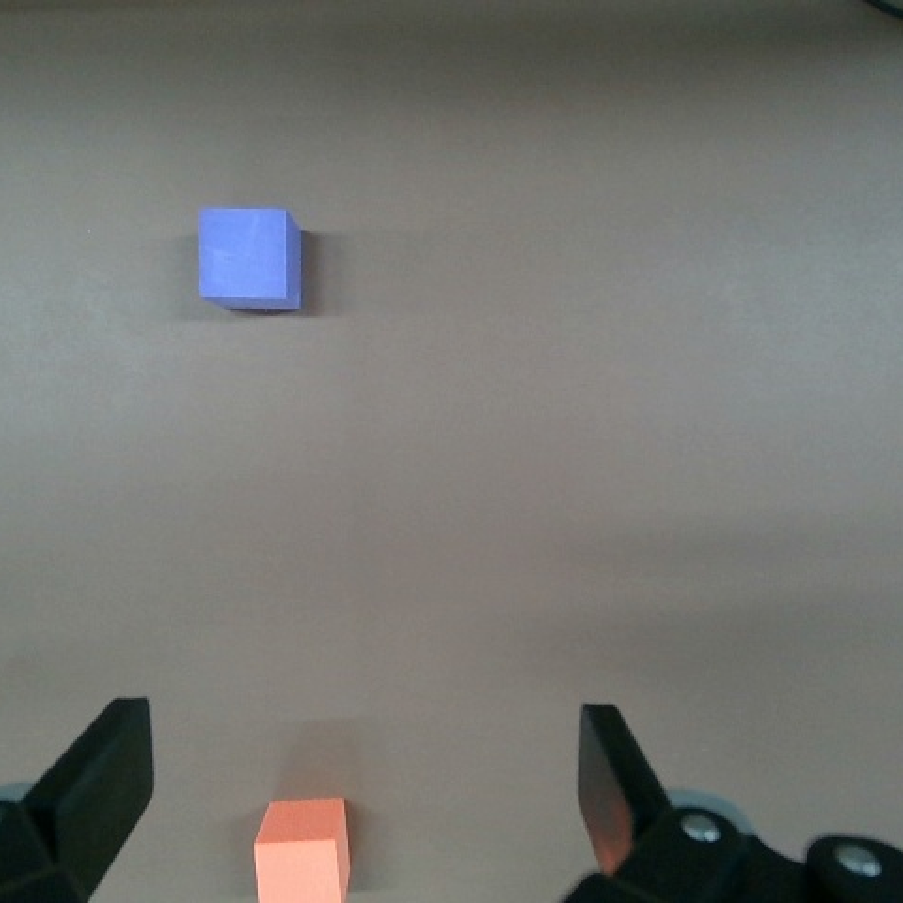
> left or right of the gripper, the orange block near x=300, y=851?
left
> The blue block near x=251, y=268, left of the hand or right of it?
left
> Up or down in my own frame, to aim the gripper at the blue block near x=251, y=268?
up
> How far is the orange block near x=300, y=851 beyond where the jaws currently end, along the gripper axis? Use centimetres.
33.3
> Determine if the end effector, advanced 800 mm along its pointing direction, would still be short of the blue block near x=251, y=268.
No
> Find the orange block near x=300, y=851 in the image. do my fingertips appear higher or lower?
Higher
